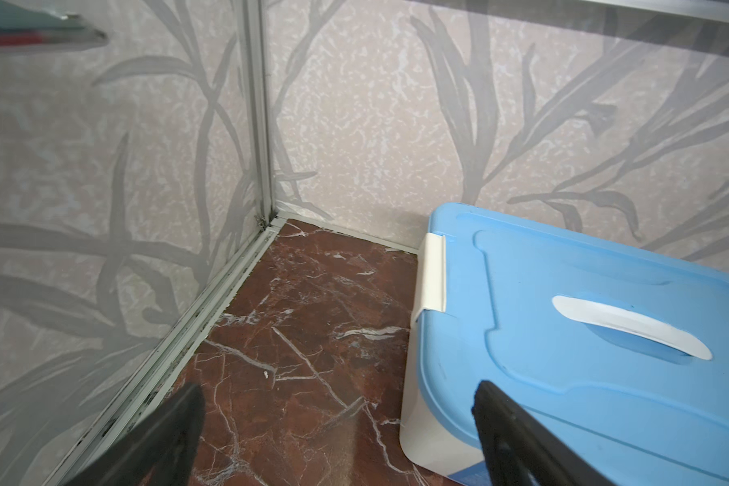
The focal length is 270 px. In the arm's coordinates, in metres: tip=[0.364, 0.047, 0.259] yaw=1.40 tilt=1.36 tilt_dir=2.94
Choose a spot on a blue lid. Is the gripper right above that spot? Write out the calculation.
Blue lid: pixel (633, 400)
Spot straight below the gripper: below the image
Error right in the image ≈ 0.207 m
Error up in the image ≈ 0.035 m
Image right, in the arm's axes = (cos(yaw), sin(yaw)) = (cos(1.40), sin(1.40)) = (0.170, 0.985)
Image up, in the arm's axes = (-sin(yaw), cos(yaw)) = (-0.985, 0.170)
Move = error right × image right + error up × image up = 0.207 × (0.170, 0.985) + 0.035 × (-0.985, 0.170) = (0.001, 0.210) m
New position = tip + move = (0.364, 0.047) + (0.001, 0.210) = (0.365, 0.257) m
Distance to move = √(0.001² + 0.210²) = 0.210 m
Lined up (within 0.02 m)? 0.210 ≥ 0.02, so no
